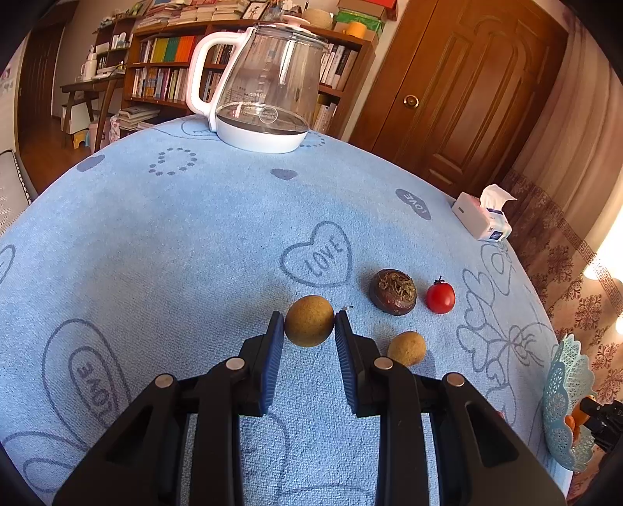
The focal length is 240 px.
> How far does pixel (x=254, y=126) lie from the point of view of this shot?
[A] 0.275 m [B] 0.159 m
[A] 0.275 m
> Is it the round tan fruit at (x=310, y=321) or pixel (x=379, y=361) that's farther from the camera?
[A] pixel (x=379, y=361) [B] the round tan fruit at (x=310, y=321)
[B] the round tan fruit at (x=310, y=321)
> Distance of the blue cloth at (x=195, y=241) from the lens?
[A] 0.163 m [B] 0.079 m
[A] 0.163 m
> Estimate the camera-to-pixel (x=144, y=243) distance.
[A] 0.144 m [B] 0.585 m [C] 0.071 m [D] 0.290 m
[A] 0.144 m
